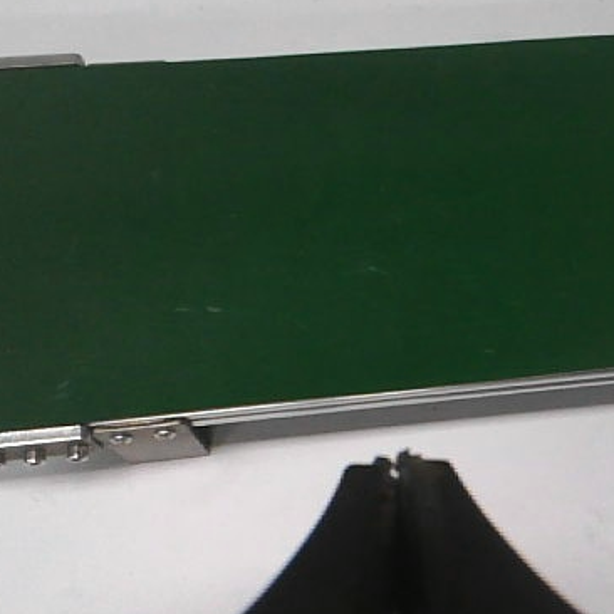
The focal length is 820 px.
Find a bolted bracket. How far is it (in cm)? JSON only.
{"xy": [161, 440], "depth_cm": 31.2}
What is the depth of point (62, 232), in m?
0.32
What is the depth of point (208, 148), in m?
0.33
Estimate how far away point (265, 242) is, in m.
0.32
